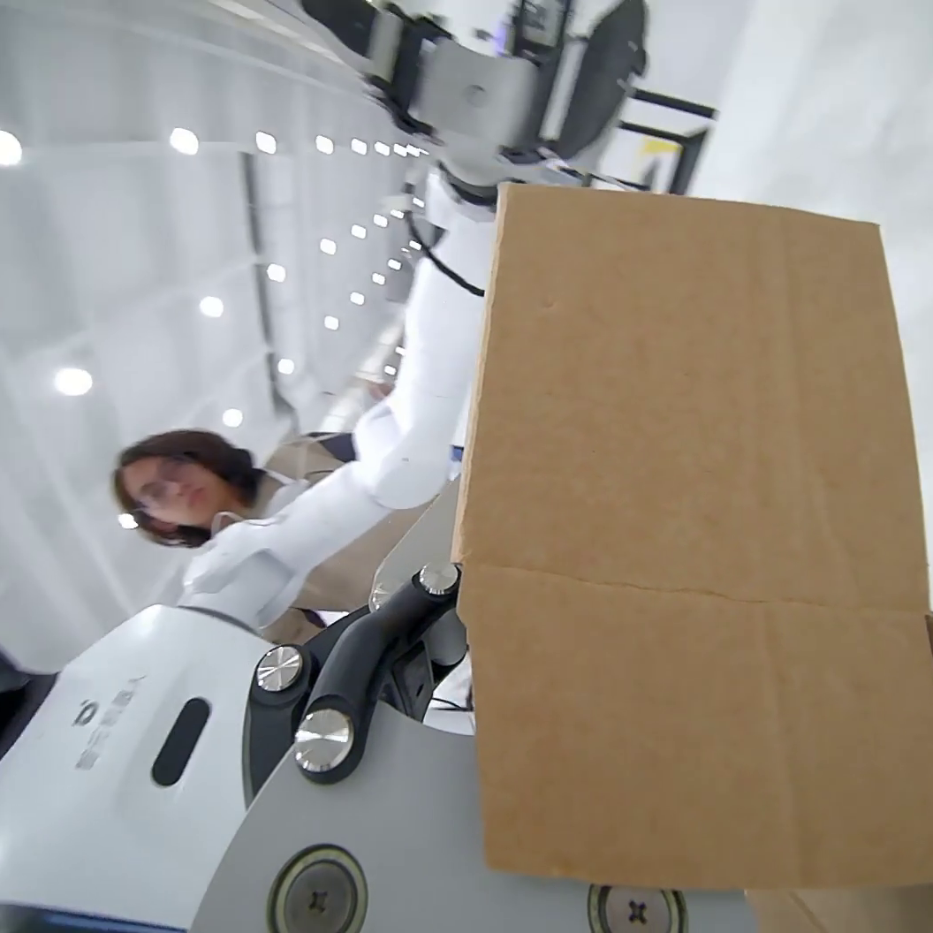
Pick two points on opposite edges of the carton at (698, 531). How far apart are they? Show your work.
Physical size ~ 10.7 cm
Edge pixels: (665, 196), (734, 887)
Apparent size = sqrt((734 - 665)**2 + (887 - 196)**2) = 694 px
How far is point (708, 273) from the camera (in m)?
0.074
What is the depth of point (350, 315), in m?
5.271
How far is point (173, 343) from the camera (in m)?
3.490
